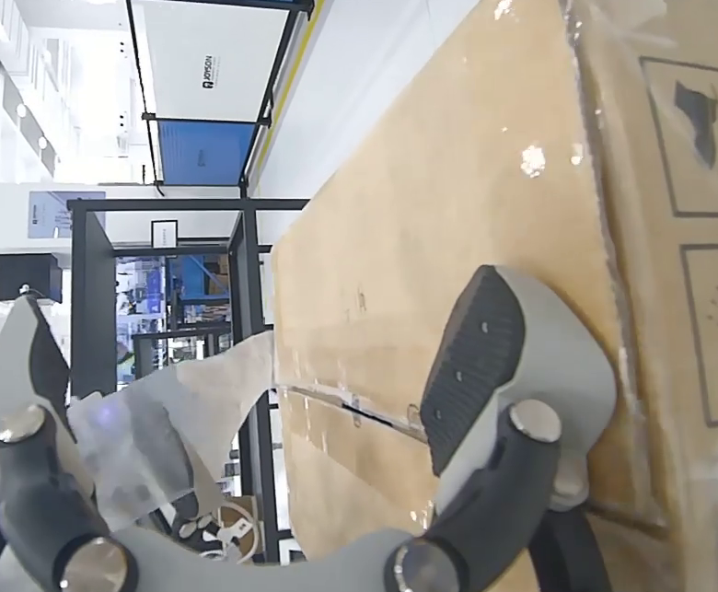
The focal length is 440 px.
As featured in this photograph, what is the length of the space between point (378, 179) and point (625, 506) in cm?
12.4

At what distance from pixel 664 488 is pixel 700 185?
5.8 centimetres

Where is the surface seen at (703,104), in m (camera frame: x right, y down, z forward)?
(0.073, -0.040, 0.098)

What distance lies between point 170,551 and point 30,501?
23 mm

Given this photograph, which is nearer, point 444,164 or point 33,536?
point 33,536

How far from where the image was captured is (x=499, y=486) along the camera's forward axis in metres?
0.075

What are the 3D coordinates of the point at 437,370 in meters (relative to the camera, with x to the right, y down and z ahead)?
(0.016, 0.017, 0.102)

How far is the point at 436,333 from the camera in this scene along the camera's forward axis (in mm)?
146

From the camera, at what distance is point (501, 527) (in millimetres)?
71

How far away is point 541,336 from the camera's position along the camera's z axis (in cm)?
8.9

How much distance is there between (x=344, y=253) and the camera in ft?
0.702

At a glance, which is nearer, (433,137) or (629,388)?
(629,388)

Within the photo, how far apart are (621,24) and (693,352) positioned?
0.066m

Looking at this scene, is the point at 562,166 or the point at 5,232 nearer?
the point at 562,166

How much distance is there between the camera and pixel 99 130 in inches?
186.22

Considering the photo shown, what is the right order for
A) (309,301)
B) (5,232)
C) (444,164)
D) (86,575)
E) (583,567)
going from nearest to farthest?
1. (86,575)
2. (583,567)
3. (444,164)
4. (309,301)
5. (5,232)

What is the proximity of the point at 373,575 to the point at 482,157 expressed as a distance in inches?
3.75

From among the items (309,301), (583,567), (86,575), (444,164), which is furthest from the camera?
(309,301)

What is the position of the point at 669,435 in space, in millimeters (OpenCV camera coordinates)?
(54, 25, 88)

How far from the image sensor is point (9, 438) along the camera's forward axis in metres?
0.067

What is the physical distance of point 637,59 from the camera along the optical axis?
9.2 cm

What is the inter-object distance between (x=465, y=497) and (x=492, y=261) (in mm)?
62

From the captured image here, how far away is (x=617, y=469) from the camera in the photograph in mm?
95
